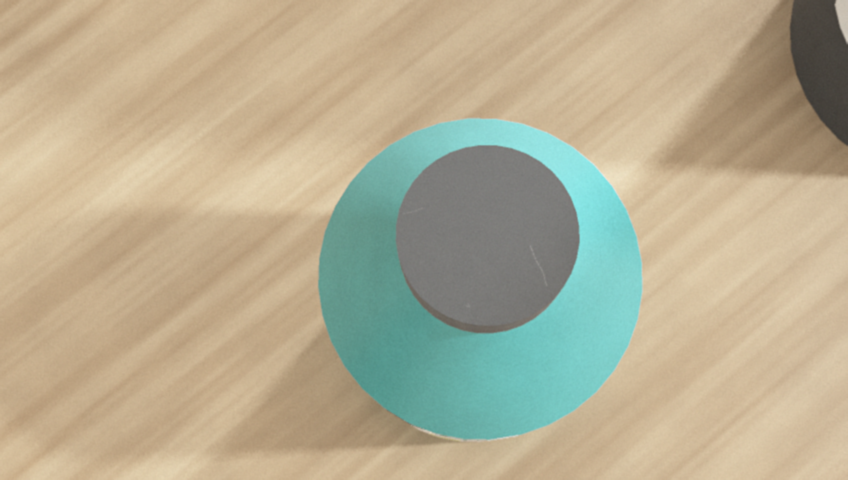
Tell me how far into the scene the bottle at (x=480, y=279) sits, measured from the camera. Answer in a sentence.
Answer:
It's roughly 18.7 centimetres from the lens.
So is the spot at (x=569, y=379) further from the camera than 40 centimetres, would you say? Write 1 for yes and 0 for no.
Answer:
0
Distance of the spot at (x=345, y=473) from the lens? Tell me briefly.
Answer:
32.9 centimetres, roughly.
